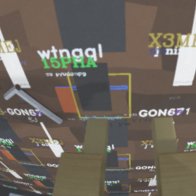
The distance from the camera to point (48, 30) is 0.139 m.
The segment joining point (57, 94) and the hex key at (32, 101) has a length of 0.028 m.
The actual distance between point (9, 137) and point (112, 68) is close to 0.202 m.
